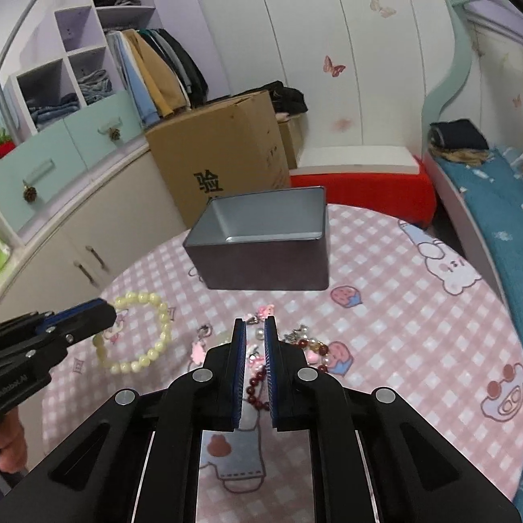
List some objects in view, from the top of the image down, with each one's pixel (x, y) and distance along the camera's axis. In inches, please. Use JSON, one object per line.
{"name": "folded dark clothing", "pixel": [96, 86], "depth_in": 27.8}
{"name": "folded dark clothing", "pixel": [290, 100], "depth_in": 39.9}
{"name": "brown cardboard box", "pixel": [291, 130], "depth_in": 42.8}
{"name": "brown cardboard box", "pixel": [231, 146], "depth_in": 30.9}
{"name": "red box", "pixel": [411, 198], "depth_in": 41.3}
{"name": "gray metal box", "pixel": [235, 249], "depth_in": 9.2}

